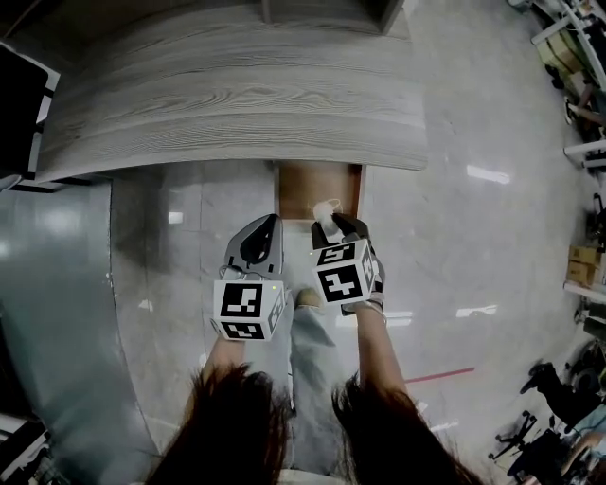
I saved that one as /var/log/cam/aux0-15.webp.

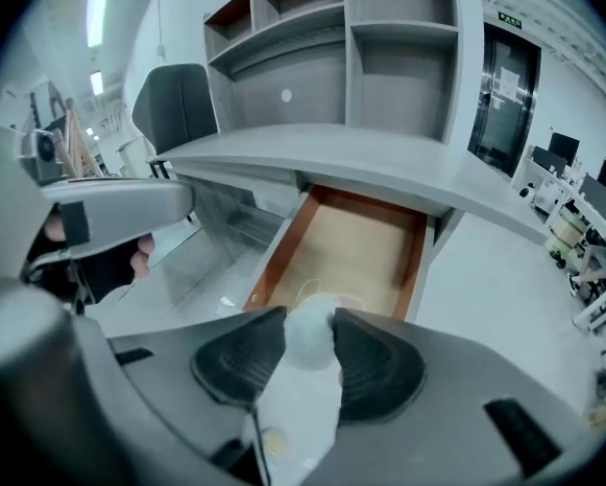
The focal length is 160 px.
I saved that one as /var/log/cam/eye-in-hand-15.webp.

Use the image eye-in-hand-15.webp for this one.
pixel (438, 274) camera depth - 36.3 centimetres
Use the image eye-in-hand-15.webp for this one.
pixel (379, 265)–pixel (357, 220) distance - 8.3 centimetres
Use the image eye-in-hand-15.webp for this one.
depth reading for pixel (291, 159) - 15.0 centimetres
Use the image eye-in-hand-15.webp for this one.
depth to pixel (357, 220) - 25.6 centimetres
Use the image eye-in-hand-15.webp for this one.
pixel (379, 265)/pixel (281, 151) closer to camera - Pixel (281, 151)
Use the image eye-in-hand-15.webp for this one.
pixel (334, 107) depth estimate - 41.9 centimetres
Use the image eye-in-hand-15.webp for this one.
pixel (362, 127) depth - 36.5 centimetres
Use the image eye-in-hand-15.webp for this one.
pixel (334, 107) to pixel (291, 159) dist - 47.3 centimetres
